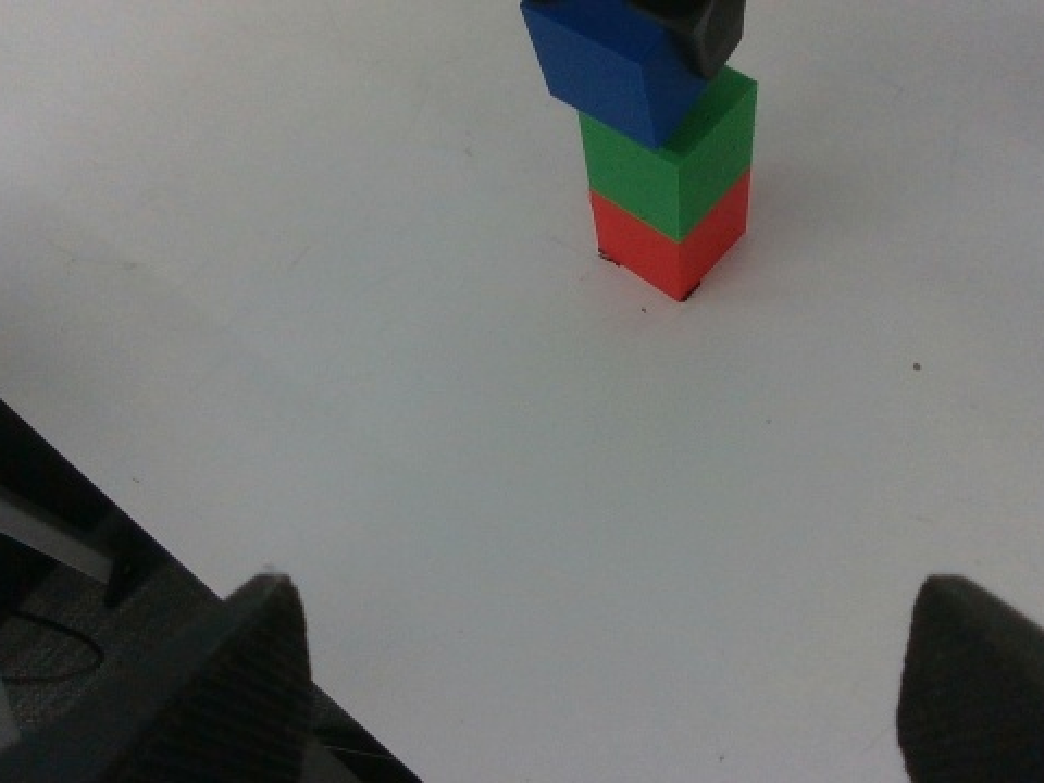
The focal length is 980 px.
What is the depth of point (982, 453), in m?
0.408
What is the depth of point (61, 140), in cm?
55.8
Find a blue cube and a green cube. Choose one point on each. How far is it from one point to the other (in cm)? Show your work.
Blue cube: pixel (616, 66), depth ≈ 32.7 cm
Green cube: pixel (668, 181), depth ≈ 38.1 cm
Difference across the image ≈ 3.6 cm
Depth difference = 38.1 − 32.7 = 5.4 cm
Total distance = √(difference across the image² + depth difference²) = √(3.6² + 5.4²) = 6.5 cm
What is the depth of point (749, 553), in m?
0.405
